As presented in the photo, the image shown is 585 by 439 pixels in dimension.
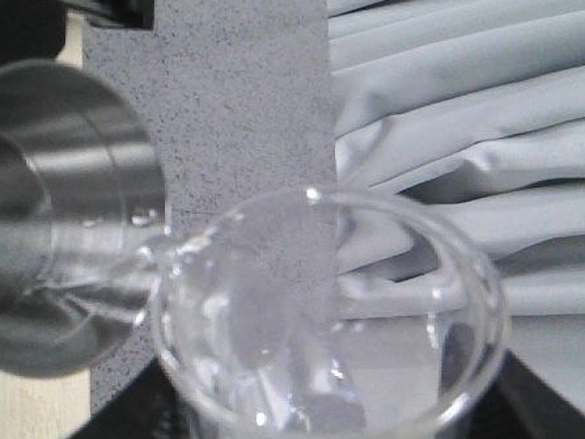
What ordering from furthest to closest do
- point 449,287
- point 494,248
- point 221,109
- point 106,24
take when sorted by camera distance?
point 494,248 > point 221,109 > point 106,24 > point 449,287

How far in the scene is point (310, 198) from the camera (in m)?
0.105

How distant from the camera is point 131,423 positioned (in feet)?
0.277

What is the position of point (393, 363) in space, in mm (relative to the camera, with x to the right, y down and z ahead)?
(19, 27, 120)

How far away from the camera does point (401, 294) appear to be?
111mm

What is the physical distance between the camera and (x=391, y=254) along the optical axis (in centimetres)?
10.8

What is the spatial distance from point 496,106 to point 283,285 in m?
0.452

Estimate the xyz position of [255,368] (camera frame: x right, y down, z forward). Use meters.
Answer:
(-0.007, 0.027, 0.119)

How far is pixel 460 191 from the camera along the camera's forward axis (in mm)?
537

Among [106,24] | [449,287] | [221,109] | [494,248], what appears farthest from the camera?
[494,248]

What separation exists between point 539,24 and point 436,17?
0.092 meters

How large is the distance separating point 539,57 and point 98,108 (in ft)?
1.581

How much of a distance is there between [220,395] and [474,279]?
1.86 inches

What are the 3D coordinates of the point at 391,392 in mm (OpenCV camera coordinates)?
(19, 33, 122)

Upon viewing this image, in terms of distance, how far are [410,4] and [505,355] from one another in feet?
1.769

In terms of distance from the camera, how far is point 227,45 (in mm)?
446

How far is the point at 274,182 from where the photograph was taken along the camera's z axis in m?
0.490

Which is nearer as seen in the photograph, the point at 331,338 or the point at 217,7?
the point at 331,338

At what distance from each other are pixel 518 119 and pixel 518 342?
195mm

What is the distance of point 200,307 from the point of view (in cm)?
10.6

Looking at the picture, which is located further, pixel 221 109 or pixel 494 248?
pixel 494 248

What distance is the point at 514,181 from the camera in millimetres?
509
